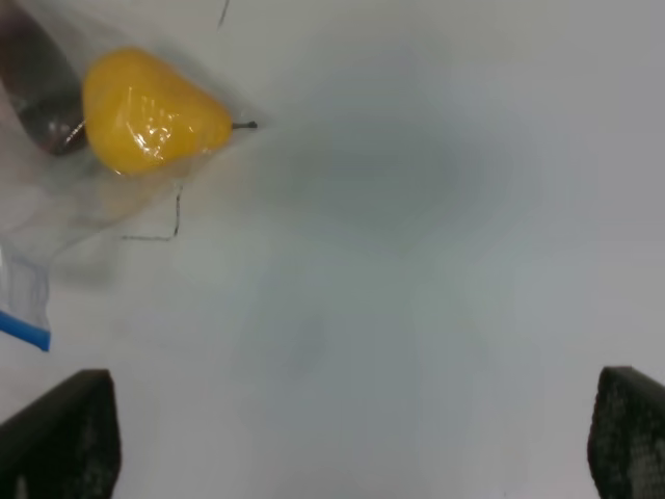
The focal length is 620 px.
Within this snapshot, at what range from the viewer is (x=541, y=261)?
39.2cm

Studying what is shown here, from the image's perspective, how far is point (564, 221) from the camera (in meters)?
0.402

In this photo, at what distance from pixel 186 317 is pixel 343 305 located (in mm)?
98

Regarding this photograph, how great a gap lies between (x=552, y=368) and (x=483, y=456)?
0.215 feet

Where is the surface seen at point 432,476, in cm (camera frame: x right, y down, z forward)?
(5.6, 12.1, 34.2)

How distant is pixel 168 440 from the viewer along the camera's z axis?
360 mm

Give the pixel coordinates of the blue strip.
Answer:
(23, 331)

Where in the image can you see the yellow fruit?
(151, 110)

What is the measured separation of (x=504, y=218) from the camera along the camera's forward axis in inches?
15.98

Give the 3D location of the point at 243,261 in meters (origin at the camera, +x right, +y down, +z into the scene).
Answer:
(-0.056, 0.005, 0.405)

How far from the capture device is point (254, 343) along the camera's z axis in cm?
38.1

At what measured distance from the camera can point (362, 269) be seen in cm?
39.7

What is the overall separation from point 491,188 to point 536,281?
0.228ft

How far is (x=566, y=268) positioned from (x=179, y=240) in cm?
24.8

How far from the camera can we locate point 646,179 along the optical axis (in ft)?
1.349

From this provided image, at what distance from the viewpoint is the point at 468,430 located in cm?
35.1
